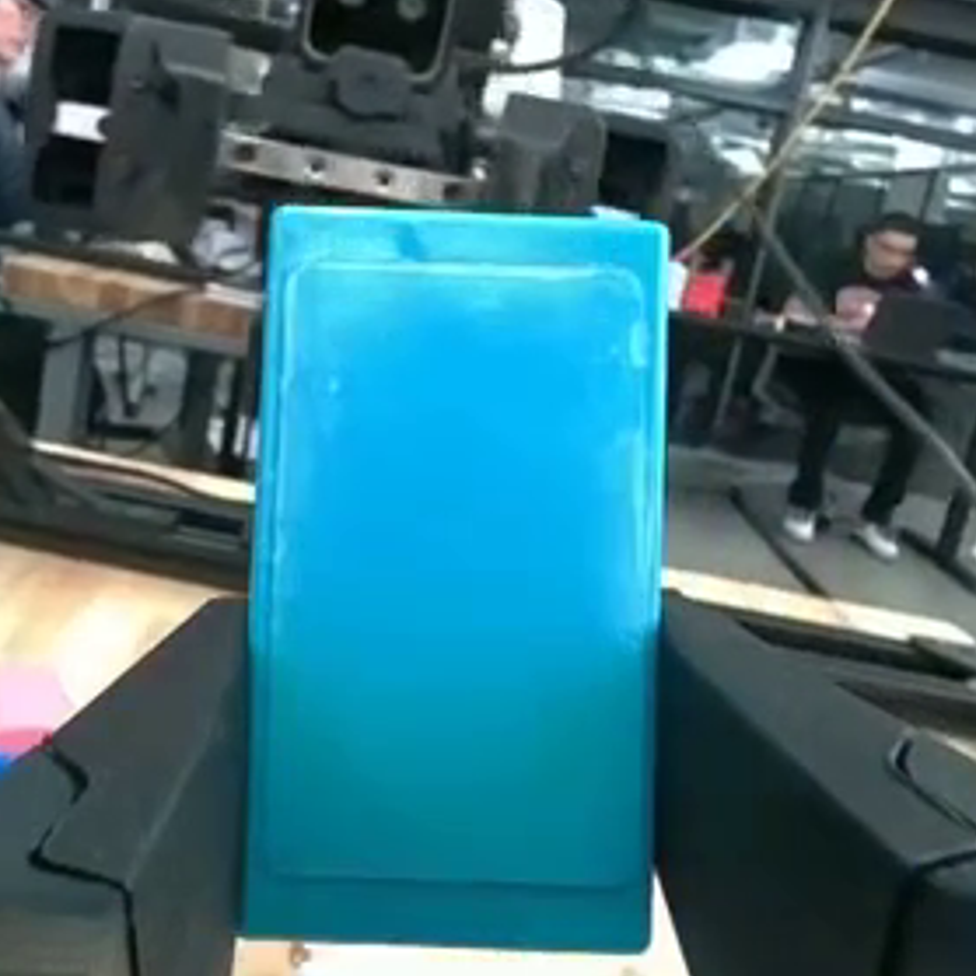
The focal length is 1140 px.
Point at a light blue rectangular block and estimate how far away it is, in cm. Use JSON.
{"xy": [456, 536], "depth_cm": 9.5}
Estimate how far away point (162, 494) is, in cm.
59.8
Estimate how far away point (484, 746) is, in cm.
9.5
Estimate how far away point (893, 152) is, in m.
4.125
